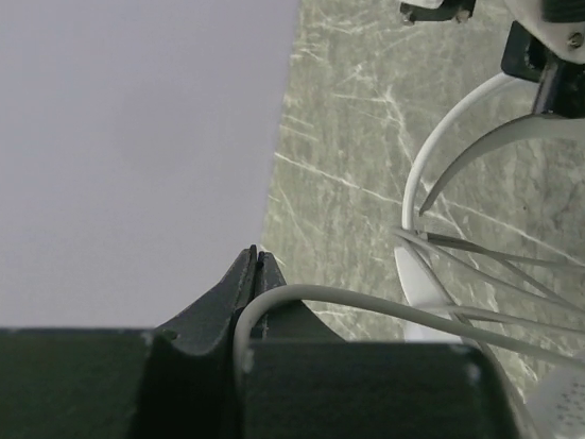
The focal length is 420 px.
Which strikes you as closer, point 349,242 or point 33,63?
point 33,63

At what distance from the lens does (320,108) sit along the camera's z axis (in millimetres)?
618

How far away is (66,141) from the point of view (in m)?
0.45

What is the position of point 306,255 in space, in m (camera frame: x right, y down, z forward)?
(0.019, 0.052, 0.605)

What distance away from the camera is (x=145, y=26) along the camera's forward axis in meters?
0.50

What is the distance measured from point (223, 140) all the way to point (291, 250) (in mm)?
191

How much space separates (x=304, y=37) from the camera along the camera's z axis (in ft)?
2.16

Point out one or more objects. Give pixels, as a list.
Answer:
- white ear cup (574, 410)
- thin white-grey cord (381, 304)

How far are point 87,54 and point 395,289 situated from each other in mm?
450

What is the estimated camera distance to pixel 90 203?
0.48 meters

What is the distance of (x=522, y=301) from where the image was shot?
41.3cm

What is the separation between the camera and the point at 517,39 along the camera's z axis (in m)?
0.17

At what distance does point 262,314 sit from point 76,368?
58 mm

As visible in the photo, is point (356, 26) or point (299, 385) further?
point (356, 26)

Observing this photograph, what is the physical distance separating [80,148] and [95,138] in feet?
0.07

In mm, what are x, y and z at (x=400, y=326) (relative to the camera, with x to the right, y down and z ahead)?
(127, 126, 495)

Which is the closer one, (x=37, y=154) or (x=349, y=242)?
(x=37, y=154)

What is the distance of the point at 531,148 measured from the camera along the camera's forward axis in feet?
1.38
